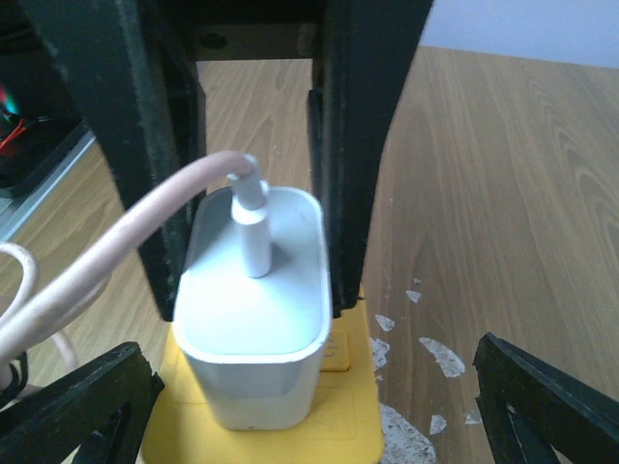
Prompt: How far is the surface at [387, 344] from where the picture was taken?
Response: Depth: 0.207m.

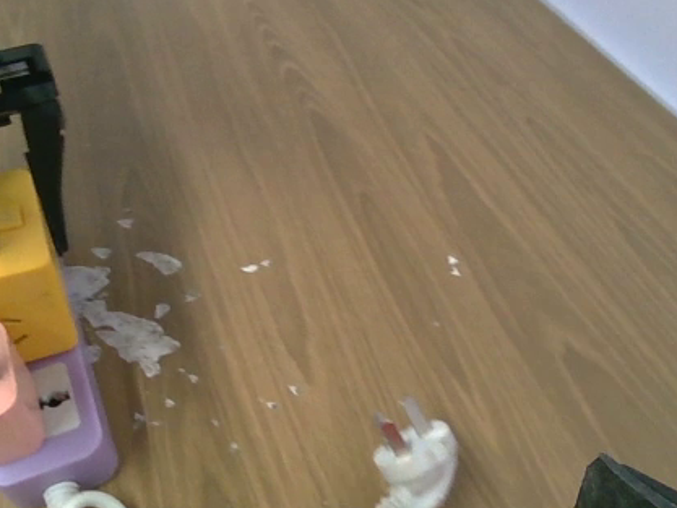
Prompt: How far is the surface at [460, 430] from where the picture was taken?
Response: Depth: 0.317m.

